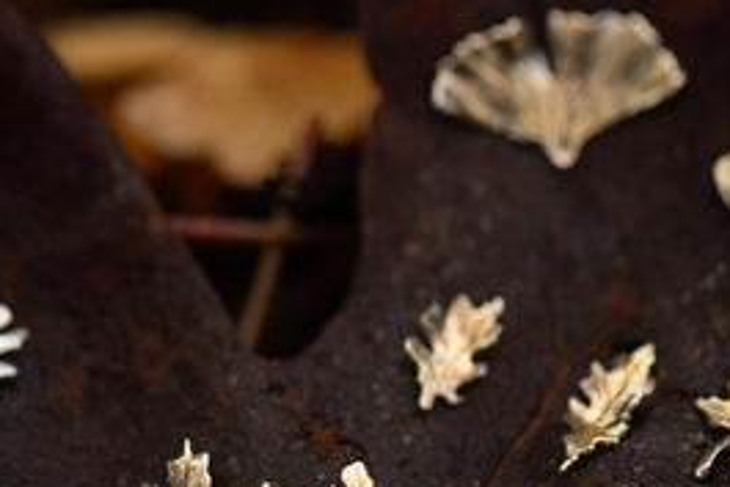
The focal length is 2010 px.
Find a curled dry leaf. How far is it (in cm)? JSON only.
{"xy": [219, 89], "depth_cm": 18.1}
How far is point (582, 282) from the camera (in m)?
0.133
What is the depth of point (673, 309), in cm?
13.1
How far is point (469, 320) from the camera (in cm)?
13.1
